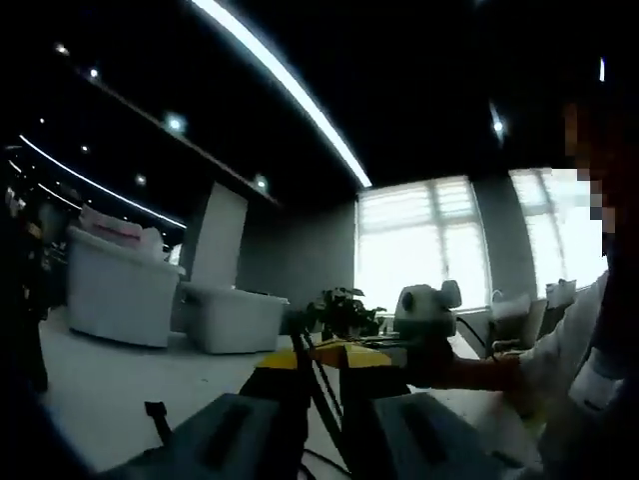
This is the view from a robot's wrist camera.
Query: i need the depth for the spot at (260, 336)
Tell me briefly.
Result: About 0.75 m from the camera.
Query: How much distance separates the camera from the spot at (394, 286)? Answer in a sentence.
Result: I'd estimate 2.41 m.
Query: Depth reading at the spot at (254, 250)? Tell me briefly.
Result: 3.94 m or so.
